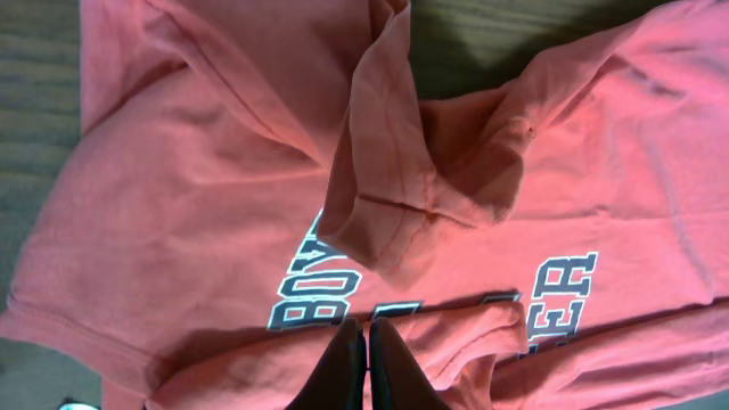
Question: Quick one: depth of the surface at (637, 281)? Roughly is fine.
Answer: The estimated depth of the surface at (637, 281) from the camera is 28 centimeters.

Question: Am I right that the surface at (220, 226) is closer to the camera than the surface at (170, 42), or not? True or false?
Answer: false

Question: What's the camera depth reading for the surface at (631, 104)? Roughly is fine.
Answer: Along the camera's viewing axis, the surface at (631, 104) is 22 centimeters out.

Question: Guess how far the surface at (441, 322) is from the lens. Roughly is fine.
Answer: The camera sees the surface at (441, 322) at a depth of 23 centimeters.

Question: In terms of distance to the camera, which is greater: the surface at (171, 212) or the surface at (310, 386)?
Answer: Given the surface at (171, 212) and the surface at (310, 386), the farther one from the lens is the surface at (171, 212).

